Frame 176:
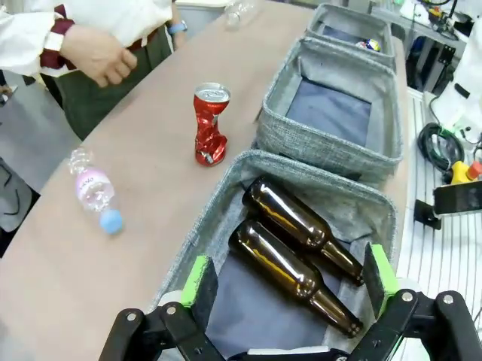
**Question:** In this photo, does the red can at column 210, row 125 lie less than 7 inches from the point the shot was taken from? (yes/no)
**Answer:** No.

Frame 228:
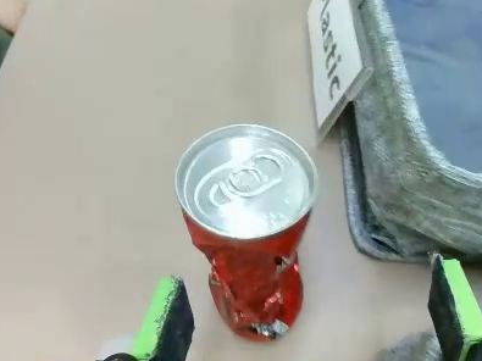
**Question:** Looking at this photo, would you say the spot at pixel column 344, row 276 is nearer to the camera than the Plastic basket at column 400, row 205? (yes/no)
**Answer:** No.

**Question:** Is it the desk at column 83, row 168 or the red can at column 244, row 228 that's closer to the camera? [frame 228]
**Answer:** red can

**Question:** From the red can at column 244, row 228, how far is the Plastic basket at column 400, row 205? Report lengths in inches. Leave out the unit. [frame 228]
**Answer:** 4.0

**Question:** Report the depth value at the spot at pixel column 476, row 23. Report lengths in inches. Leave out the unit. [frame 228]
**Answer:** 12.7

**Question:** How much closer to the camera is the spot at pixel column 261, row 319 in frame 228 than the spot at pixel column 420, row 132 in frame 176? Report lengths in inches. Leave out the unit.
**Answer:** 17.6

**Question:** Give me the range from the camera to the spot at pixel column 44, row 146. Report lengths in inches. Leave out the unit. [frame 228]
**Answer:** 12.9

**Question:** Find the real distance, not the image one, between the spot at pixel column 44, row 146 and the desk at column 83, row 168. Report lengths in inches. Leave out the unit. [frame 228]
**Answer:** 1.8

